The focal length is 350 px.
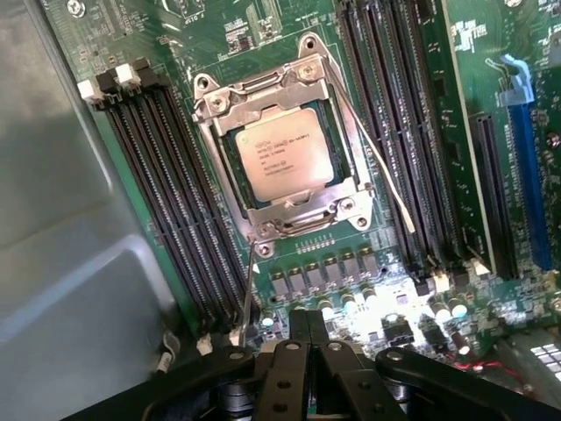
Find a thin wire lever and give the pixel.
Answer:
(387, 174)

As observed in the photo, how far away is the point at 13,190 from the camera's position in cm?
12.6

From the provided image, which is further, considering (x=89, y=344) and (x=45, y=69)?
(x=45, y=69)

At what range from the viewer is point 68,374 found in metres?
0.12

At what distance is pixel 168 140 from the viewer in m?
0.18

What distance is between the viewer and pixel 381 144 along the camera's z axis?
0.574 feet

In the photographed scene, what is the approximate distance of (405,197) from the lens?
18.3 centimetres

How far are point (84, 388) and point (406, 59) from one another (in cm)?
19.6

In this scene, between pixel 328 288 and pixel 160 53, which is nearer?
pixel 160 53

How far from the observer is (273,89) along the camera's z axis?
0.549 feet

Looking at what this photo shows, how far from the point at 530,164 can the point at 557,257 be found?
0.164 ft

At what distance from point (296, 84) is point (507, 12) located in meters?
0.10

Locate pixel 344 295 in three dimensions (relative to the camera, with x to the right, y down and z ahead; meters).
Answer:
(0.038, 0.047, 0.202)

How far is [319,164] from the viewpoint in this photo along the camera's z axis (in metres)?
0.17

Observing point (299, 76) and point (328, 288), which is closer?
point (299, 76)

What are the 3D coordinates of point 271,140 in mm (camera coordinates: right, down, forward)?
(-4, -37, 172)

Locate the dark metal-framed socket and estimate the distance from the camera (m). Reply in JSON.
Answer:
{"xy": [217, 104], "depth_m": 0.171}

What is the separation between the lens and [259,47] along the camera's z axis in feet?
0.55

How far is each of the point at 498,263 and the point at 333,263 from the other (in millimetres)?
89

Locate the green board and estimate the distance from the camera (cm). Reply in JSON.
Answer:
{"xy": [263, 53], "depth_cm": 16.9}
